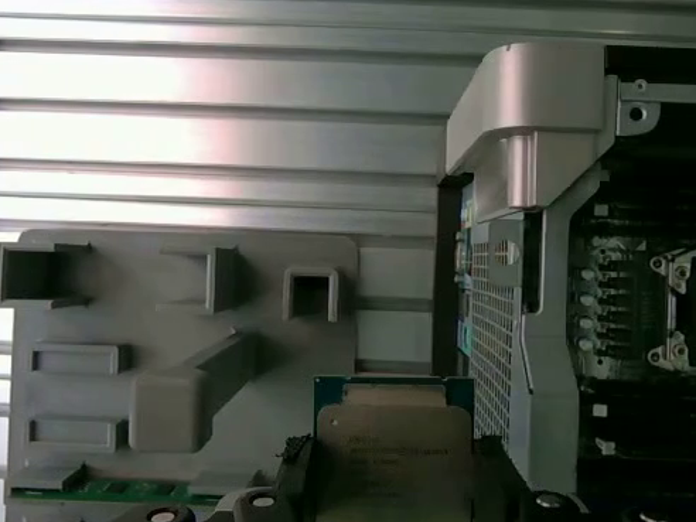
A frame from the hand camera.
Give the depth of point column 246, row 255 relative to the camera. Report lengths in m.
approximately 0.357 m
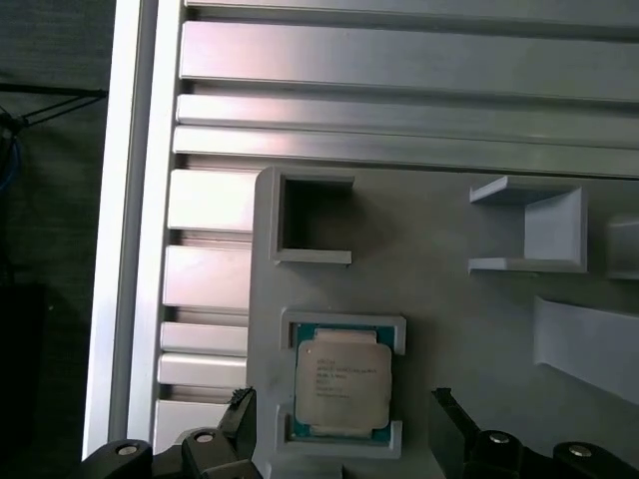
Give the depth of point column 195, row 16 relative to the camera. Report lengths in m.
approximately 0.214 m
